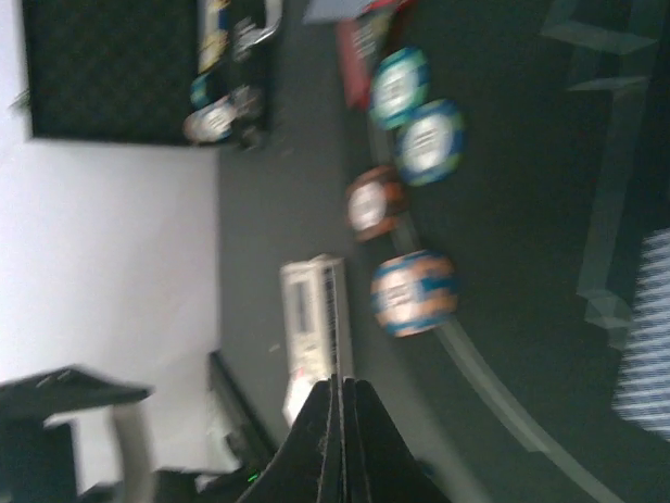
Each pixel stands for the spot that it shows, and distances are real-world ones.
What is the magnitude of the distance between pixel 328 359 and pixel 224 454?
47.8 centimetres

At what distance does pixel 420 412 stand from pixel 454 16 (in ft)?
0.678

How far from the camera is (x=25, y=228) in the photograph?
1.924ft

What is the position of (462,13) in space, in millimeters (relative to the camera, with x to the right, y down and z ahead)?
(59, -110, 195)

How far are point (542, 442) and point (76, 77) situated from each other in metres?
0.643

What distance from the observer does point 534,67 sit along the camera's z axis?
165 millimetres

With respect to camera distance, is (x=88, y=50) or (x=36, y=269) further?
(x=36, y=269)

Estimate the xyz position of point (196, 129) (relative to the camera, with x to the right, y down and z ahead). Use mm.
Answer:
(-175, -153, 532)

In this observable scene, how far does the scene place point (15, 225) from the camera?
0.580 m

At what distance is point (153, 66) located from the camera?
57.7 centimetres

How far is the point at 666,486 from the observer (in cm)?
13.4

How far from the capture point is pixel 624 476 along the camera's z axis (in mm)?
144

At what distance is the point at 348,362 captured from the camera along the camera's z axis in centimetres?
30.7

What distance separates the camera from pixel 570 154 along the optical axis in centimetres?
15.4

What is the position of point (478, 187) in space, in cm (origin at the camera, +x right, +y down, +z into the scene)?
(6.5, -2.9, 19.4)

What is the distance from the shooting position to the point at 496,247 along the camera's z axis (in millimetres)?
187

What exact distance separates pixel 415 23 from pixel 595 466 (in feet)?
0.713

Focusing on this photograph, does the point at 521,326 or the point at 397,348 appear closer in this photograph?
the point at 521,326

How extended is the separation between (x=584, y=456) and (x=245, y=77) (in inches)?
15.39

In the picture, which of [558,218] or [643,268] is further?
[558,218]

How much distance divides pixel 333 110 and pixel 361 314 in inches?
5.79

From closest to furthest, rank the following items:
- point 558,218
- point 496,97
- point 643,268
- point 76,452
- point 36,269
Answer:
point 643,268 → point 558,218 → point 496,97 → point 76,452 → point 36,269

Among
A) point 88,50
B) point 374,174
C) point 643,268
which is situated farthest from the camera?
point 88,50
